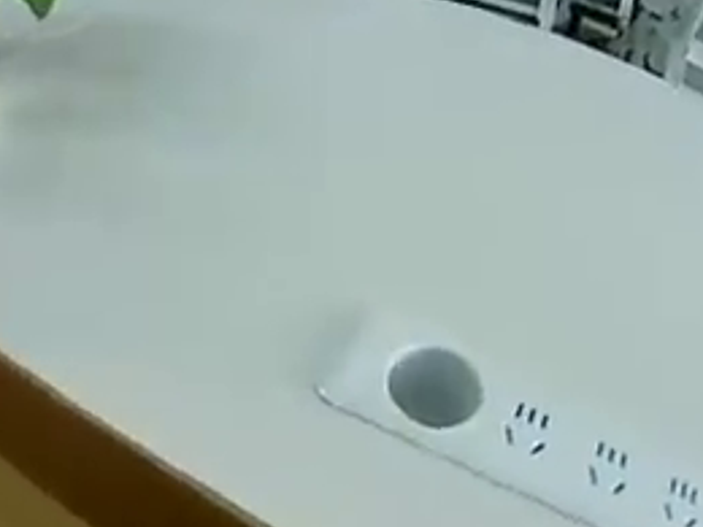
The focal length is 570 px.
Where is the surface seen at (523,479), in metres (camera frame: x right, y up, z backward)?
(0.073, -0.084, -0.214)

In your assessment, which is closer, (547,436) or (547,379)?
(547,436)

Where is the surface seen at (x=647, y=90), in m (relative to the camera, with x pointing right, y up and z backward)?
(0.344, 0.211, -0.578)

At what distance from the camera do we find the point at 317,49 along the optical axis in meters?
0.513

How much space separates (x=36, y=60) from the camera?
1.611 feet

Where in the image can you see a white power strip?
(590, 479)

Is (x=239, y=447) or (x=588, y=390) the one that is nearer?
(x=239, y=447)

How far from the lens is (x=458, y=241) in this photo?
318 millimetres

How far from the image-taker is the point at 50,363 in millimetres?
229

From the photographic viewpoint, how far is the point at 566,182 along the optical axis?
0.386 metres

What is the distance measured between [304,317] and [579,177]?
249 mm

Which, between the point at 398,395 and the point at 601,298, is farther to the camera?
the point at 601,298

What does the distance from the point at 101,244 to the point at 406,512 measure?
210 mm

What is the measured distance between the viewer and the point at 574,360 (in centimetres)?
26.5

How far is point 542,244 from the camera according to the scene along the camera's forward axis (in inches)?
12.91

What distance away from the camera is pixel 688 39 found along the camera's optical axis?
5.171ft

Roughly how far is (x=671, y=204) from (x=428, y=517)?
328 millimetres

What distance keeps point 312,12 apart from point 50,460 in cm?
56.4
